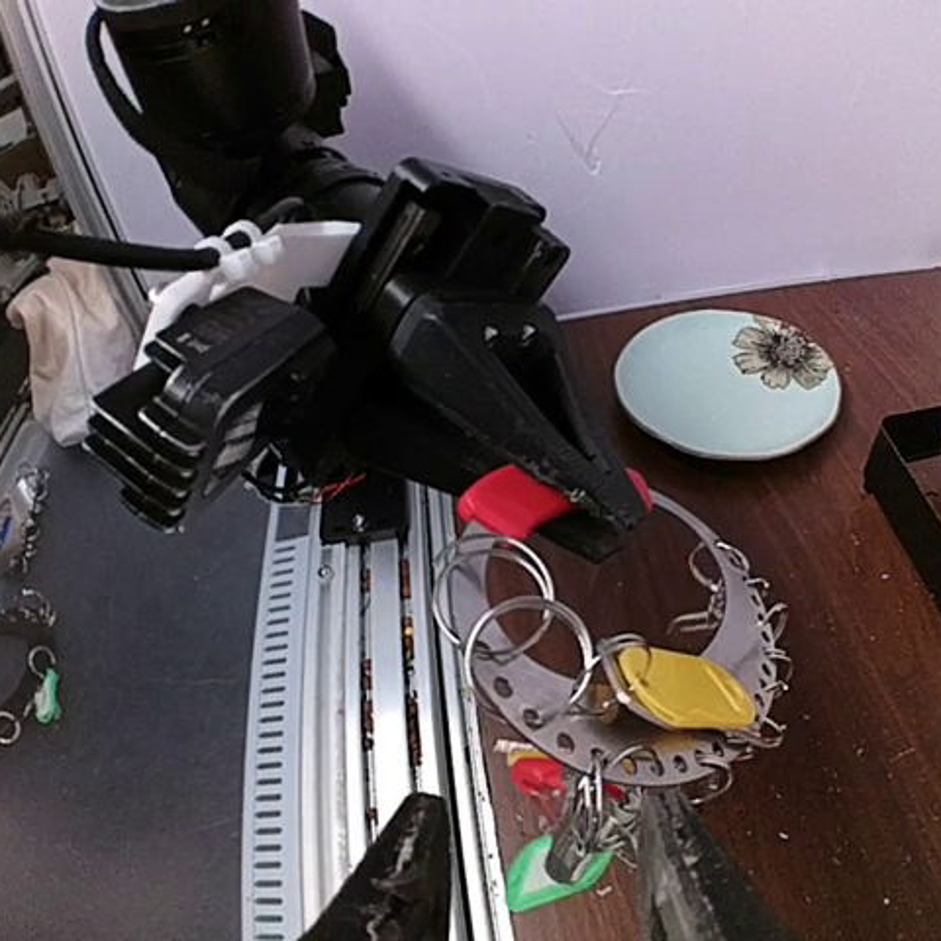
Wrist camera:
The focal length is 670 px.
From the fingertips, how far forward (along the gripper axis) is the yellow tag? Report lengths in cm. 4.1
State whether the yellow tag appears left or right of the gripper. right
